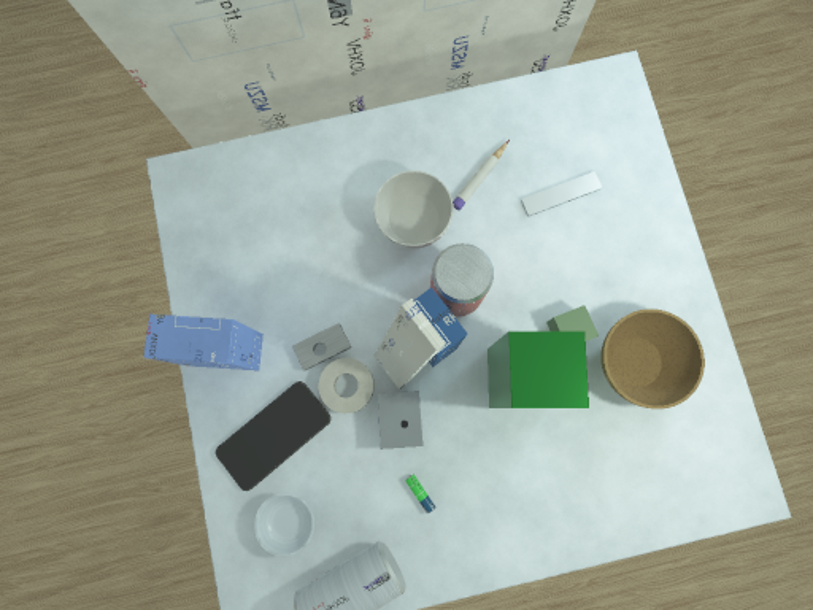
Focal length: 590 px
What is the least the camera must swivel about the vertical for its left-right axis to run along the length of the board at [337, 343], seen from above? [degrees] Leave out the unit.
27
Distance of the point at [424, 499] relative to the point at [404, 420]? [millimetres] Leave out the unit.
105
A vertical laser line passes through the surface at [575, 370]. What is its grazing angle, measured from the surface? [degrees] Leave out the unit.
90
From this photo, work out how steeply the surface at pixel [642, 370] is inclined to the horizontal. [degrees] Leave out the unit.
0
